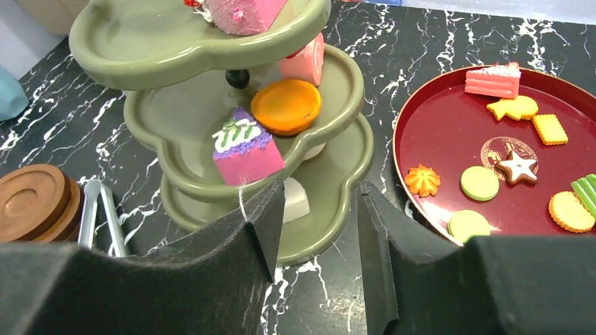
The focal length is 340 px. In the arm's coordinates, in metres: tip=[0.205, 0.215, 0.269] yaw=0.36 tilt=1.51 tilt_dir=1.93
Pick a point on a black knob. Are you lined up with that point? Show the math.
Black knob: pixel (238, 81)
Spot straight below the gripper: (353, 311)
Gap right in the image ≈ -0.089 m
Gap up in the image ≈ 0.165 m
Image right, in the arm's axes = (cos(yaw), sin(yaw)) = (cos(0.36), sin(0.36)) = (0.936, 0.352)
Image up, in the arm's axes = (-sin(yaw), cos(yaw)) = (-0.352, 0.936)
Move = gap right × image right + gap up × image up = -0.089 × (0.936, 0.352) + 0.165 × (-0.352, 0.936) = (-0.141, 0.123) m
Goal = tip + move = (0.205, 0.215) + (-0.141, 0.123) = (0.064, 0.338) m
Distance to move = √((-0.141)² + 0.123²) = 0.187 m
Lined up (within 0.02 m)? 0.187 ≥ 0.02, so no
